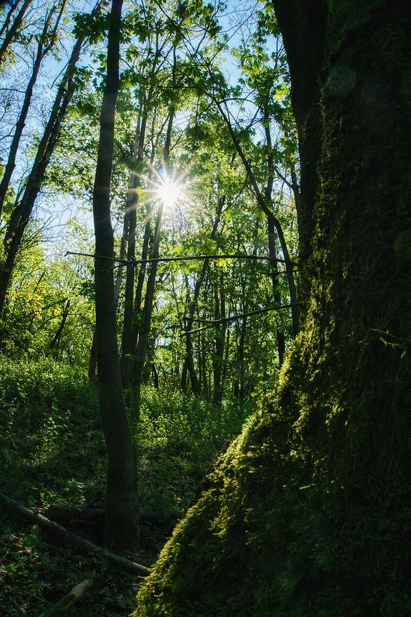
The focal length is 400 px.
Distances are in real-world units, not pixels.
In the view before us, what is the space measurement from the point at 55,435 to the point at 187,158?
1220 cm

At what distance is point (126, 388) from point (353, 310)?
614 inches

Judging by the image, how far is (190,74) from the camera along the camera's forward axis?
23.2 ft

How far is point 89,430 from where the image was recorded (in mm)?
10547

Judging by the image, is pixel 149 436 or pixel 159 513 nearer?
pixel 159 513

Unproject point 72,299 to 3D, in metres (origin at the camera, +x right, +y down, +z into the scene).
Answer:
(-11.62, -0.75, 35.34)

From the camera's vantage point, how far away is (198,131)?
8688 mm

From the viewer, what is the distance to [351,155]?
163 centimetres

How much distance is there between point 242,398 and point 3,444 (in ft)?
59.6

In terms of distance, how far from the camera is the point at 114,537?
19.2 ft

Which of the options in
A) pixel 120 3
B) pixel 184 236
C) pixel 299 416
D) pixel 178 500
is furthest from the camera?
pixel 184 236

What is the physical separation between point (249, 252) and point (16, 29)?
19.4 meters

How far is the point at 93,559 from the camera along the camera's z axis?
521cm

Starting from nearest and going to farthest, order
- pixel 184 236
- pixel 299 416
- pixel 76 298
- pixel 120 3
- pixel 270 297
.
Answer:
pixel 299 416
pixel 120 3
pixel 270 297
pixel 184 236
pixel 76 298

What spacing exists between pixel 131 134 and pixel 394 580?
21.4m

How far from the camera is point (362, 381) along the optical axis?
51.4 inches

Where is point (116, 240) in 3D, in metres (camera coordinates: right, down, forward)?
(-4.76, -3.65, 21.61)

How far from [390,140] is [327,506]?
130 centimetres

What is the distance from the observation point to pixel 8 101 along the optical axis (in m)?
15.4

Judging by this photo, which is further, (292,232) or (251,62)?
(292,232)

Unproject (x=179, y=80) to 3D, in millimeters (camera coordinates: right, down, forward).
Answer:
(-458, -3960, 7008)

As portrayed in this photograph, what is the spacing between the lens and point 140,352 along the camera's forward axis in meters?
16.4
